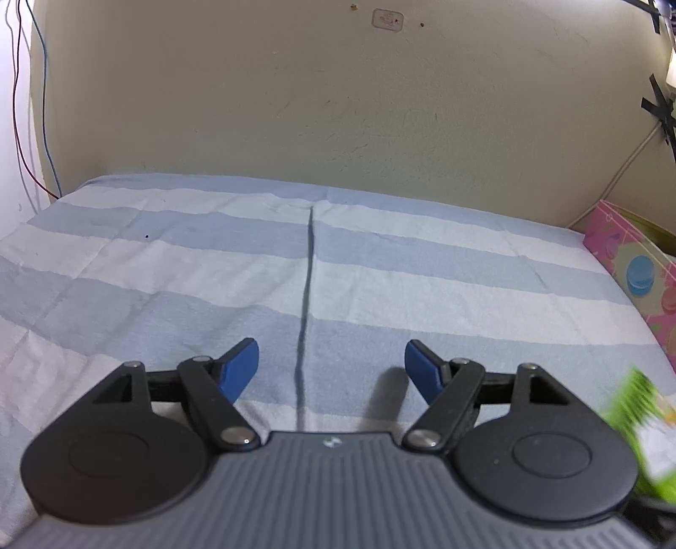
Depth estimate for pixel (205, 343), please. About 15.3 centimeters
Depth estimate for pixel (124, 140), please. About 32.0 centimeters
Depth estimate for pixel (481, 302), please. About 20.9 centimeters
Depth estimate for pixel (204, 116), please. About 31.2 centimeters
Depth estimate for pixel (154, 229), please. About 23.7 centimeters
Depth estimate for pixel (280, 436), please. About 6.3 centimeters
